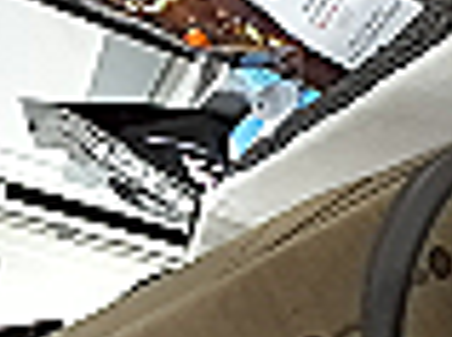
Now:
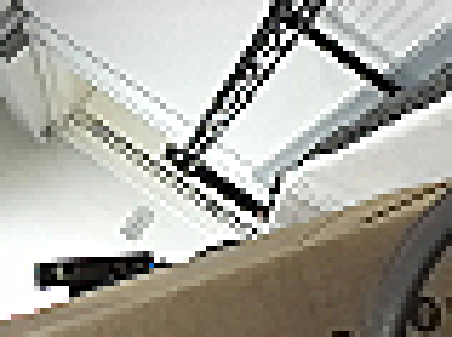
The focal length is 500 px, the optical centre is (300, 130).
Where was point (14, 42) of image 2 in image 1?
out of view
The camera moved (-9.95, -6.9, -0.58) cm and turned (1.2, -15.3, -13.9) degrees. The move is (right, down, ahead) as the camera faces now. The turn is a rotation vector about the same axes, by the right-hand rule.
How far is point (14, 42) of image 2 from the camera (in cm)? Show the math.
Same point in image 1: out of view, so can't triangulate
Estimated depth ≈ 153.1 cm
